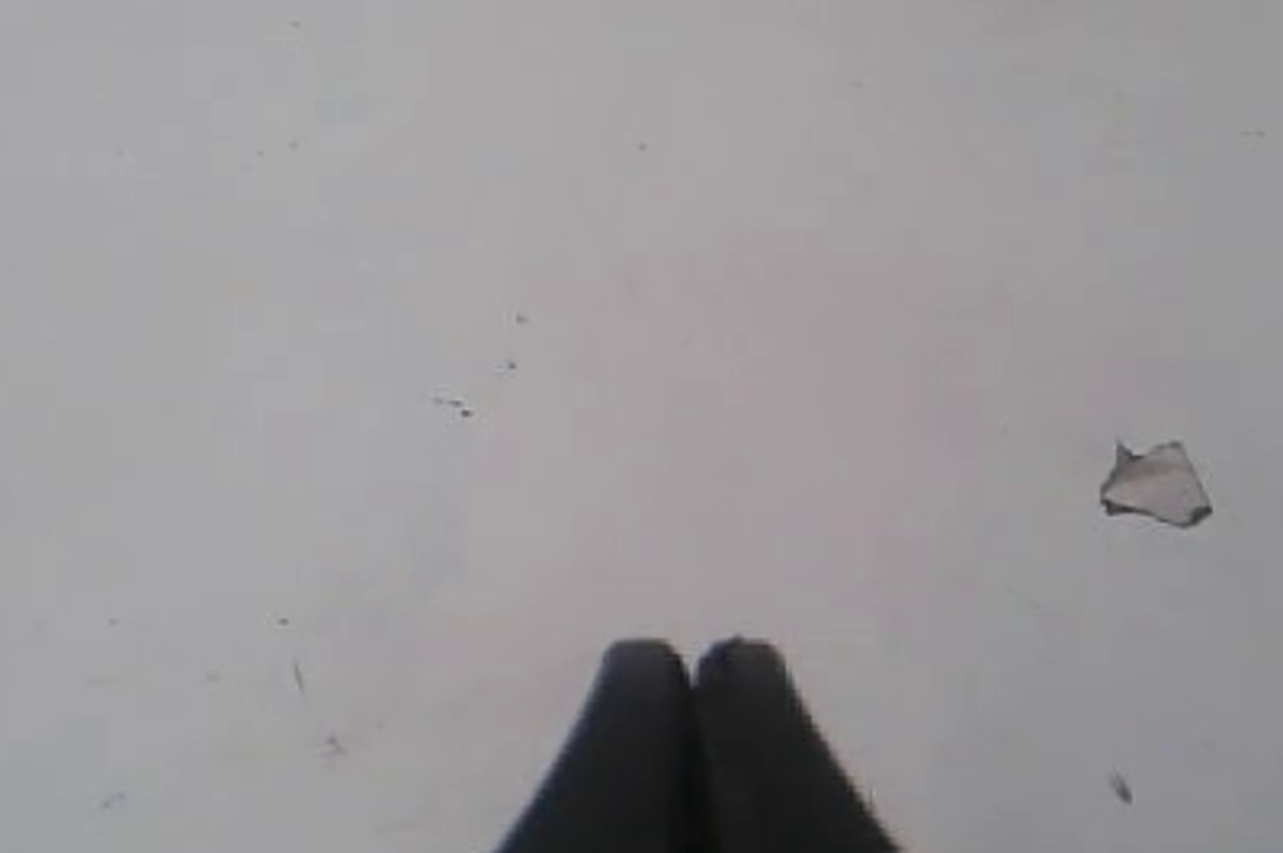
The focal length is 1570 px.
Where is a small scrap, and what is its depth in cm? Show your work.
Location: (1156, 479)
Endpoints: (1101, 484), (1204, 484)
Size in the image = 1204 − 1101 = 103 px
Real size ≈ 2.0 cm
Depth = focal length × real size / size in the image = 1570 × 2.0 / 103 = 30.5 cm
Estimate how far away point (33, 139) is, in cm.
39.5
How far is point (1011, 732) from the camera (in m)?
0.270
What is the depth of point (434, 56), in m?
0.424
